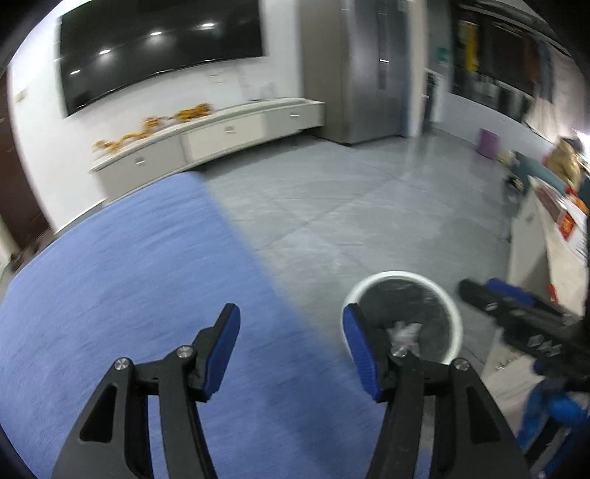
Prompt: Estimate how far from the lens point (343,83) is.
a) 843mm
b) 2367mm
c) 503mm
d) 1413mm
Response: d

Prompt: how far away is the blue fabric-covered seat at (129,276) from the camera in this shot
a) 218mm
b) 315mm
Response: a

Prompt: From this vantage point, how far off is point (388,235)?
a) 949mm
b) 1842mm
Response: a

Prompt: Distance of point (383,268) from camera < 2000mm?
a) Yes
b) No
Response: a

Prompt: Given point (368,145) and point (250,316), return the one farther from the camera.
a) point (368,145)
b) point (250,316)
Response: a

